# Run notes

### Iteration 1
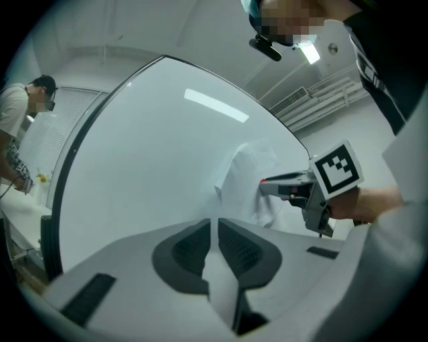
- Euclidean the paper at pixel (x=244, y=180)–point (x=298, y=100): 2225 mm
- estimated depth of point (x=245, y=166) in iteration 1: 222 mm
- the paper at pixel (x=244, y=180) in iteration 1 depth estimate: 210 mm

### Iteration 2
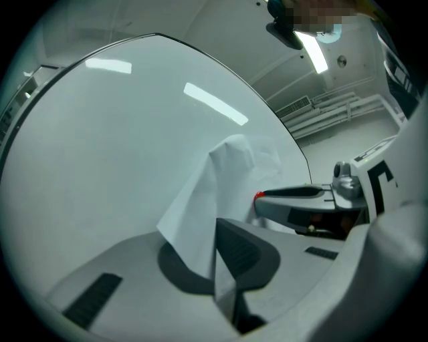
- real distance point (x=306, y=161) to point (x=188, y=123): 967 mm
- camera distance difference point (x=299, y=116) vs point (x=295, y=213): 1327 mm
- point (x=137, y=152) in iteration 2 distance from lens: 79 mm
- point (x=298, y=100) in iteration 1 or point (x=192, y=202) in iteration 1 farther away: Point (x=298, y=100) in iteration 1
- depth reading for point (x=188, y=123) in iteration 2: 118 mm
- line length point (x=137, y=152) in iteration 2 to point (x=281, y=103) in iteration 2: 2266 mm
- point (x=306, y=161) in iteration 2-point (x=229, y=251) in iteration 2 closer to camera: Point (x=229, y=251) in iteration 2
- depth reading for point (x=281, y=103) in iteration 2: 1467 mm
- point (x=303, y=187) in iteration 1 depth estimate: 141 mm
